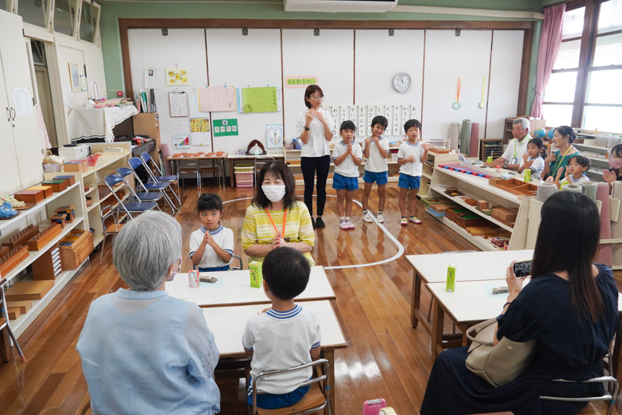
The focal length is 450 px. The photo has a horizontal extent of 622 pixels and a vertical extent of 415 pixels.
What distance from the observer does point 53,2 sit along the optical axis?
5773 mm

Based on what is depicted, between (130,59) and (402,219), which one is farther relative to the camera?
(130,59)

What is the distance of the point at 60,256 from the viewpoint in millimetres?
4383

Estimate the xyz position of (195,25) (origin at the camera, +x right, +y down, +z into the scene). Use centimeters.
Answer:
(-207, -328, 813)

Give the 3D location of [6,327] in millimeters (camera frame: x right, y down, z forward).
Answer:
(-2062, 813, 3059)

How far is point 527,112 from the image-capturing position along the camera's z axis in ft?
29.7

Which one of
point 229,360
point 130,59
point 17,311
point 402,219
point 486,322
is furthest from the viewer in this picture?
point 130,59

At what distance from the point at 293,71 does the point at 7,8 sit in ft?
15.7

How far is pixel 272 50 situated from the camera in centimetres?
843

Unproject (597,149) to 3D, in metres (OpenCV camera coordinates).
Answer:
(4.45, -0.91, 7.01)

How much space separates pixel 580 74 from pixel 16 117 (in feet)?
27.2

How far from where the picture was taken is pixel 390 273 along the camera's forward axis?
14.9ft

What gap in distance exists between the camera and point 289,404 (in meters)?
1.98

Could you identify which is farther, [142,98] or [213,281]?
[142,98]

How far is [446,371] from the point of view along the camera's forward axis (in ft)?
7.15

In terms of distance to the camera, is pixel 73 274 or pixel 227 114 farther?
pixel 227 114

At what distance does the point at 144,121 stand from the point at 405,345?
6449 mm

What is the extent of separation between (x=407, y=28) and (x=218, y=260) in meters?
6.98

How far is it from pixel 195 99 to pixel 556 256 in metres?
7.68

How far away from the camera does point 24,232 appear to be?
4.04 meters

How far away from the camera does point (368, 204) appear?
725 centimetres

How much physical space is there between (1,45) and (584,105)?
8336 millimetres

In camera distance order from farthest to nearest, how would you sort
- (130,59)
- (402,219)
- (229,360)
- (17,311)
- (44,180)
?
(130,59) > (402,219) > (44,180) > (17,311) > (229,360)
